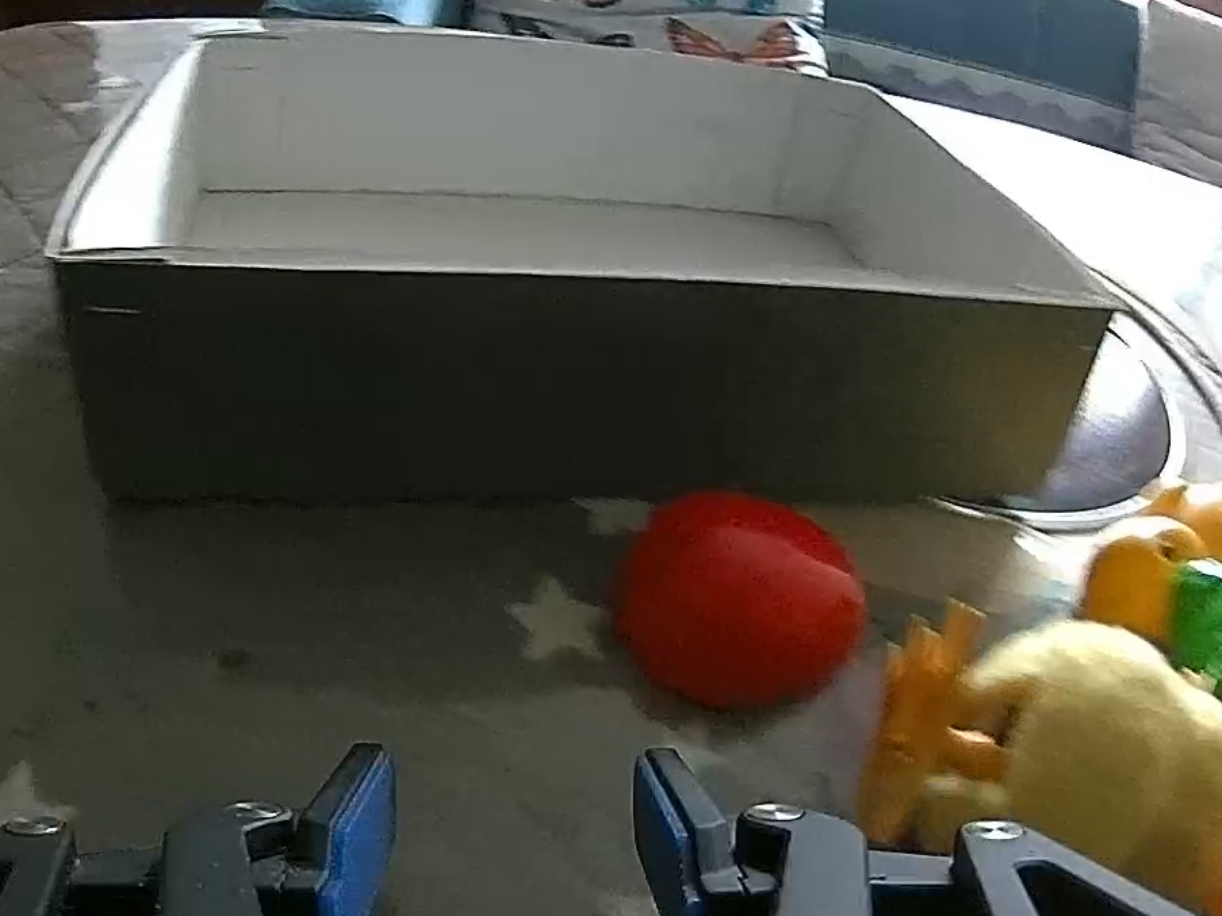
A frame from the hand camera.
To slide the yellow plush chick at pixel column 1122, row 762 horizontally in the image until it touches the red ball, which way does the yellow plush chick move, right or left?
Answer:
left
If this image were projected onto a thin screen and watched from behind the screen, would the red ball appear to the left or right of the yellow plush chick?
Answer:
right
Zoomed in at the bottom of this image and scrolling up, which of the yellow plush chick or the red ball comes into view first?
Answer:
the yellow plush chick
